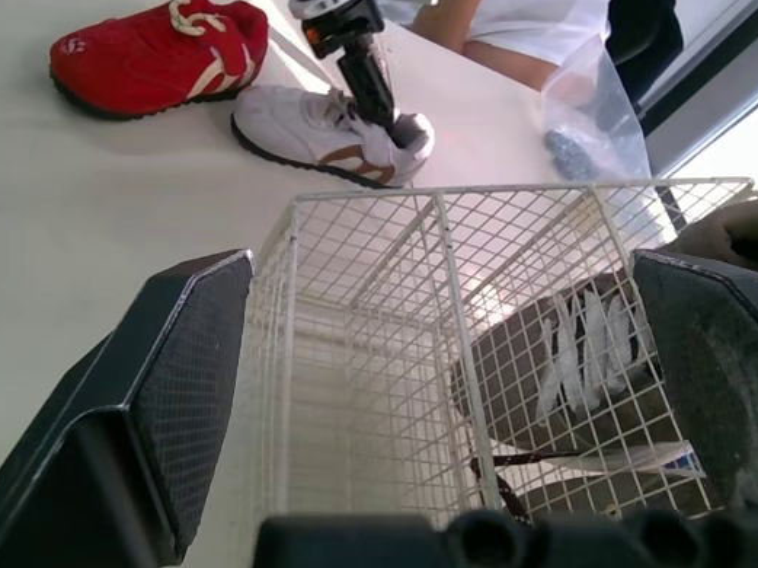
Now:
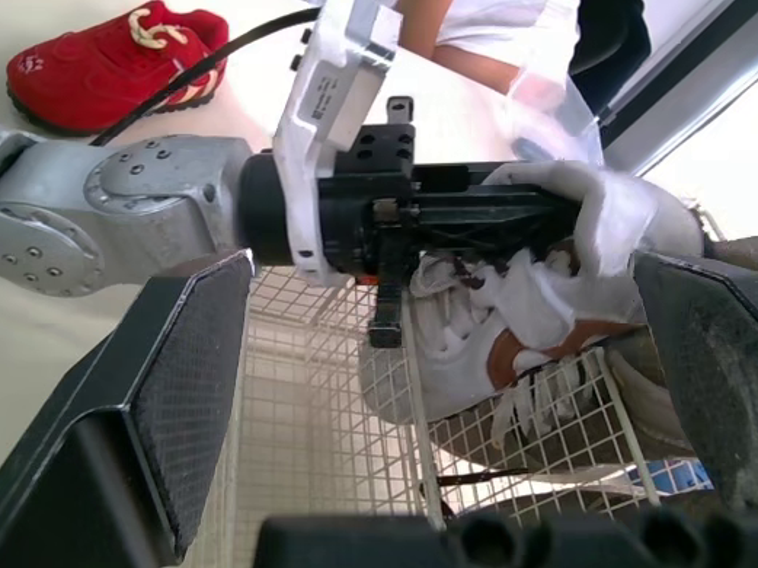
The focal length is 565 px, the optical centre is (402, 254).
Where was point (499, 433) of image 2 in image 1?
[546, 414]
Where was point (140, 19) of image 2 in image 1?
[180, 7]
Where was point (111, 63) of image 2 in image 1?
[154, 48]
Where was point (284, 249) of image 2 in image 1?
moved
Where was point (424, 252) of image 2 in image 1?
moved
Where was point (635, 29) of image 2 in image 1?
[667, 24]
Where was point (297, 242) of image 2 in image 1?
moved
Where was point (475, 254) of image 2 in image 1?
moved
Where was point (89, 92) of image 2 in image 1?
[133, 75]
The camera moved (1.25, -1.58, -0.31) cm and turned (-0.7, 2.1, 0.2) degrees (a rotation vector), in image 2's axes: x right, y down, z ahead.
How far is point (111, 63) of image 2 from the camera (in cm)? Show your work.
Same point in image 1: (154, 48)
Lens distortion: small
Without the rotation = (154, 48) rotated by (0.7, -2.1, -0.2) degrees = (127, 37)
Shift in y = 37 − 63 = -26 px
Pixels from centre = 37 − 254 = -217 px
Depth = (focal length × move down − pixels from centre × move ahead) ÷ shift = (565 × (-1.58) − (-217) × (-0.31)) ÷ (-26) = (-892.7 − 67.27) ÷ (-26) = -959.97 ÷ (-26) = 36.9 cm
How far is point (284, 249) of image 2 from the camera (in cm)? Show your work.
Same point in image 1: it moved, so can't triangulate
Depth ≈ 22.5 cm
